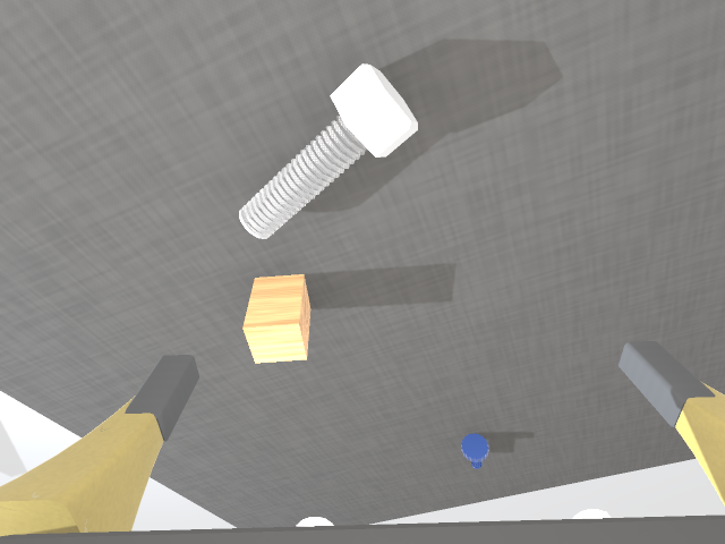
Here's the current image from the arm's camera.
Find the depth of the block seen at (278, 319). [centimetres]
22.2
The bolt seen at (334, 149) is how far from the block seen at (278, 319) in centimetres?
9.6
What distance separates the bolt seen at (334, 149) from the camera in centimetres?
17.6
